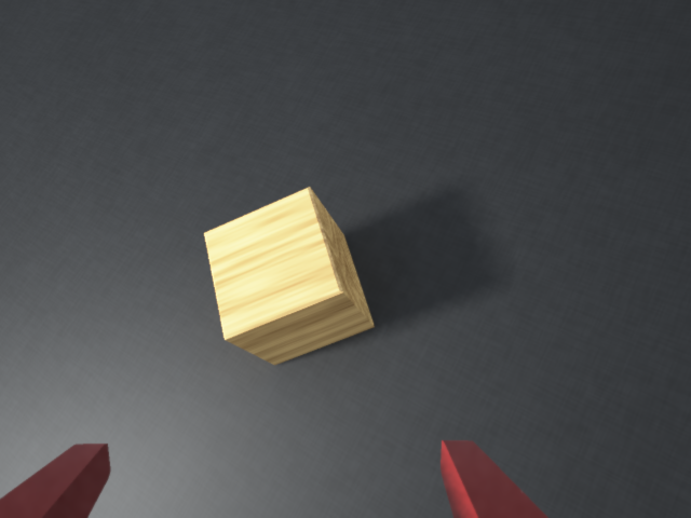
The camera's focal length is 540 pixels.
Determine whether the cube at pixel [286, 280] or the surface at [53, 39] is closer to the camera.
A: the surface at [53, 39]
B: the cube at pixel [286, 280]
B: the cube at pixel [286, 280]
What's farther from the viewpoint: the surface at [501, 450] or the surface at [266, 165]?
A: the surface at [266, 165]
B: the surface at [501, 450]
A: the surface at [266, 165]
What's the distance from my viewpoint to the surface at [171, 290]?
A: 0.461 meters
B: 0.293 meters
B: 0.293 meters
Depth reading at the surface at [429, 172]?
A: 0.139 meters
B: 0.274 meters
B: 0.274 meters
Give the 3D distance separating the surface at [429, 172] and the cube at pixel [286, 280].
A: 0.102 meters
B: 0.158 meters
A: 0.102 meters
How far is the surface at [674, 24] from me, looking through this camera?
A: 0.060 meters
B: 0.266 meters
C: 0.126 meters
B: 0.266 meters
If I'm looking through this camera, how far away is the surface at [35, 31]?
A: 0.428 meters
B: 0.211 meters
A: 0.428 meters
